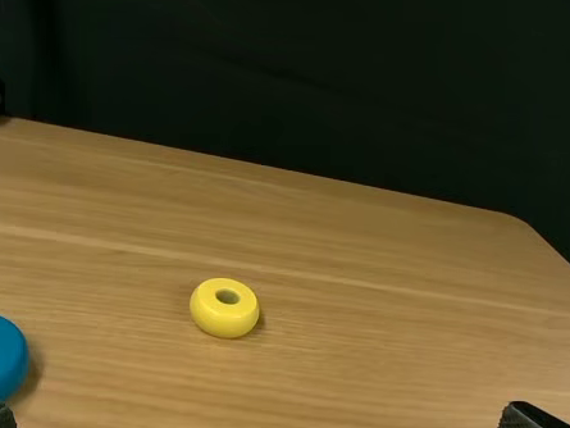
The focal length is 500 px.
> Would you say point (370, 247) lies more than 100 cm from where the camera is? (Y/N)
N
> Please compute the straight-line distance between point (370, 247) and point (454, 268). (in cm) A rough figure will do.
approx. 9 cm
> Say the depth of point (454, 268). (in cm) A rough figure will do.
approx. 52 cm
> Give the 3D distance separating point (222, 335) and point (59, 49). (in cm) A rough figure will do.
approx. 49 cm
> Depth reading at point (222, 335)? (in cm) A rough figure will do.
approx. 33 cm
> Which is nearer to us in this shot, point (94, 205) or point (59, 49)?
point (94, 205)
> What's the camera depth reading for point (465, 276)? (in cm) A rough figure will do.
approx. 51 cm
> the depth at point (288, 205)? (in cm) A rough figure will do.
approx. 55 cm
